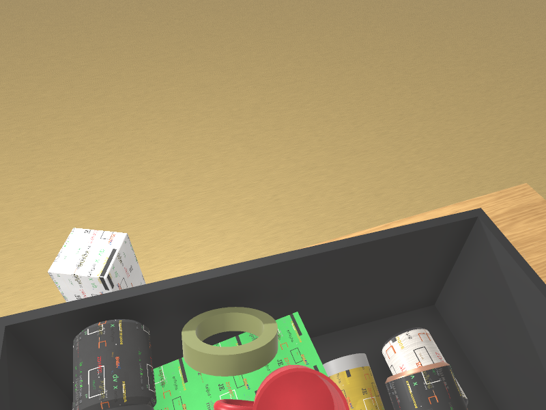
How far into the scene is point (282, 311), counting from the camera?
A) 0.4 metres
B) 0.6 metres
B
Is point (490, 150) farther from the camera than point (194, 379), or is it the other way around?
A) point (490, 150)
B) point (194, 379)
A
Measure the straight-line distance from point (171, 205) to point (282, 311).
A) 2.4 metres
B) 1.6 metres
B
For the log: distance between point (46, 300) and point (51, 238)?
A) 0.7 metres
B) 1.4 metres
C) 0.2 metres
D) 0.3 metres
D
